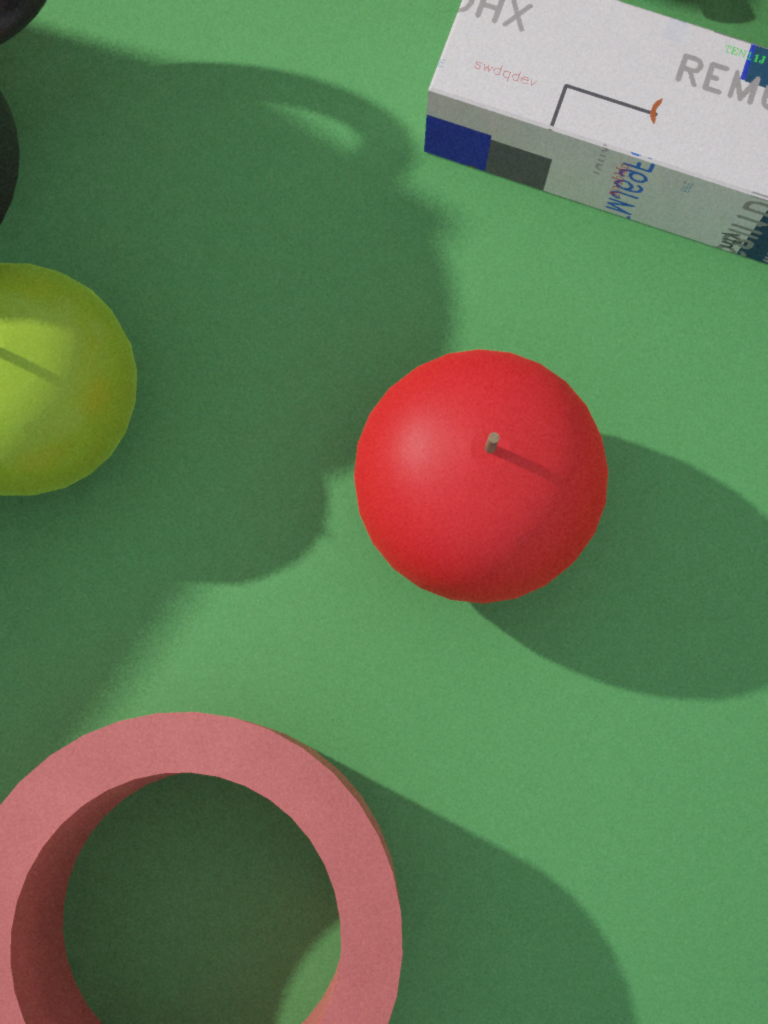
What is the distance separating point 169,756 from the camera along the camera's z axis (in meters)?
0.292

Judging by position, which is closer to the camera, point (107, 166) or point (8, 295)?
point (8, 295)

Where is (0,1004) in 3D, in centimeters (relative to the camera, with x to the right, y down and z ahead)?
(-8.7, 11.2, 28.1)

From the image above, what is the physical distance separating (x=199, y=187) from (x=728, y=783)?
0.230 meters

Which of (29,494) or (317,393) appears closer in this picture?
(29,494)

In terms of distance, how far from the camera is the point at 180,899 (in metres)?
0.332

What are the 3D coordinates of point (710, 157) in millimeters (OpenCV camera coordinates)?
(88, -96, 335)

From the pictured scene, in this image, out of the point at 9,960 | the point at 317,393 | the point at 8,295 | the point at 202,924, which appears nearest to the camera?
the point at 9,960

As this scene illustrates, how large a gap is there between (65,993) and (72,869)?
3.2cm

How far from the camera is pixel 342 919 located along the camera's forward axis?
0.285 meters

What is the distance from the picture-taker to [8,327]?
0.304 meters

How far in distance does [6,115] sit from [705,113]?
20.1 cm

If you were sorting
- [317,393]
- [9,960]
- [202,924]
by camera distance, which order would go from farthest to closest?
[317,393] > [202,924] > [9,960]

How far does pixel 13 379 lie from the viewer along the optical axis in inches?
11.90

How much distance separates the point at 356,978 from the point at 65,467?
0.145 meters

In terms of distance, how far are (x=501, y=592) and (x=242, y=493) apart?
86mm

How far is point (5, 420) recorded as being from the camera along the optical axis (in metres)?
0.304

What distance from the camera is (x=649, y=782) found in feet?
1.110

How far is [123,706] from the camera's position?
34.2 centimetres

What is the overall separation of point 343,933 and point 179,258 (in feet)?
0.649

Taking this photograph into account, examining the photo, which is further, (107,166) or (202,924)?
(107,166)

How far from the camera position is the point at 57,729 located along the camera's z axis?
34.1 centimetres

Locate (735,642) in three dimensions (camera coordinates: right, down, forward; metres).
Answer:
(0.098, 0.036, 0.346)
